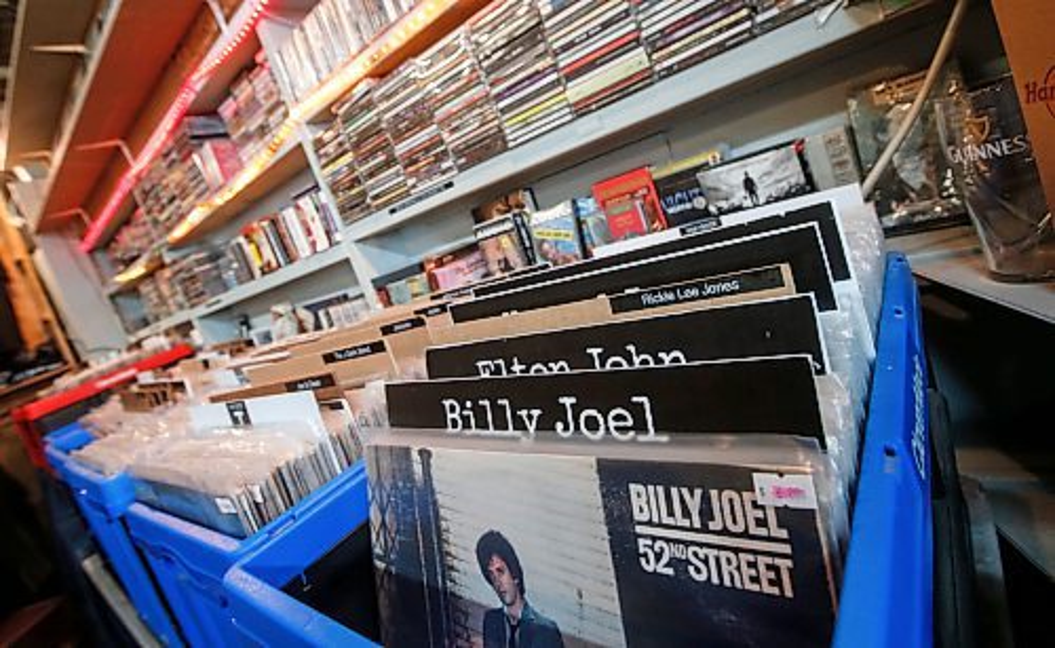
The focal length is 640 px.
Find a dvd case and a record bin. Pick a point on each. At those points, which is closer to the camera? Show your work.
Dvd case: pixel (916, 155), depth ≈ 72.1 cm
Record bin: pixel (81, 402), depth ≈ 187.5 cm
Depths: 72.1 < 187.5
Closer: dvd case
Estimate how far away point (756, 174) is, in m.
0.790
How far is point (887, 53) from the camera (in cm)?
76.7
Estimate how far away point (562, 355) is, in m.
0.433
